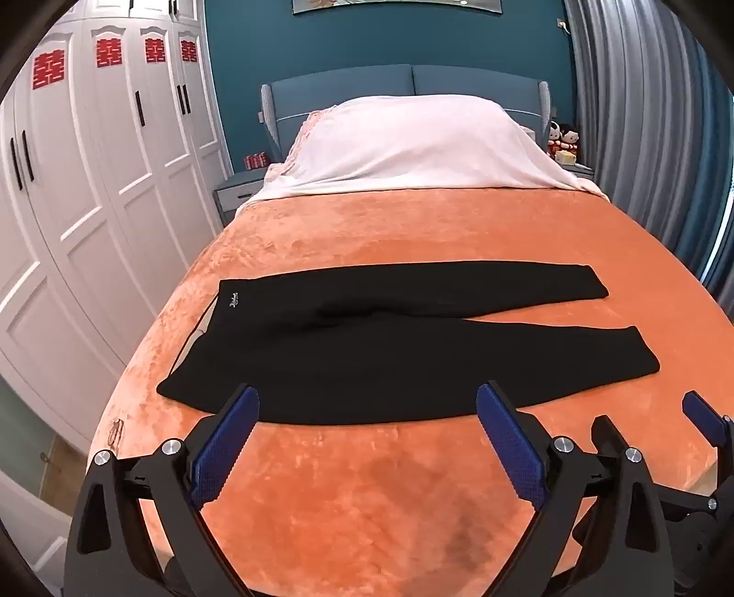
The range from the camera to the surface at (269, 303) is 551 millimetres.
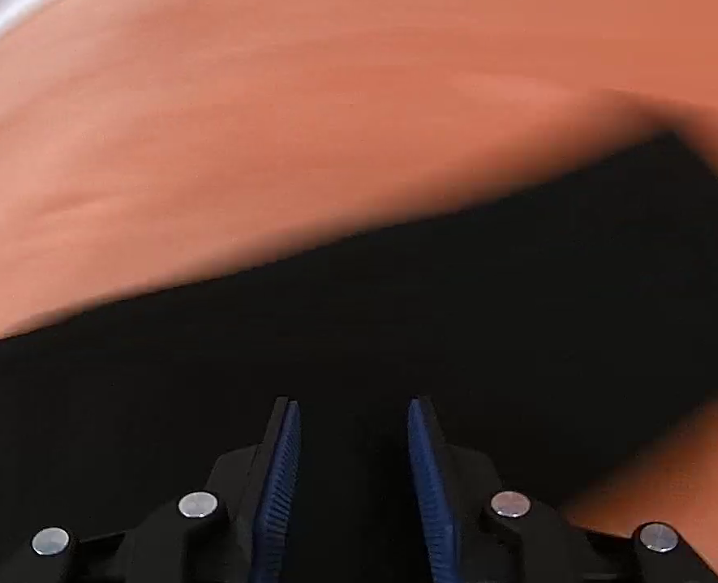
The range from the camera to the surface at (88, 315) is 213 millimetres.
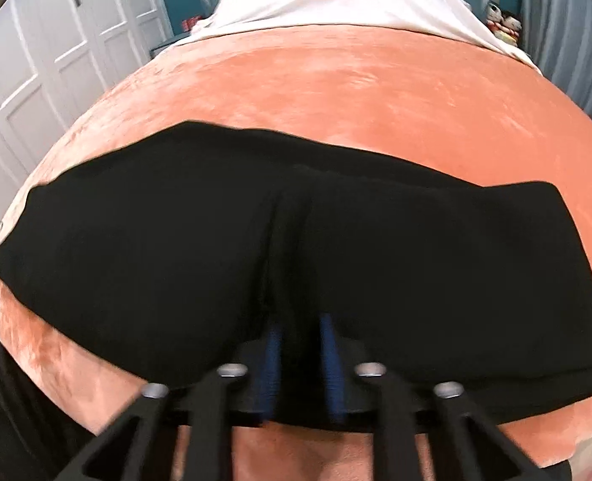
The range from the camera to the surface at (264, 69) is 435 millimetres.
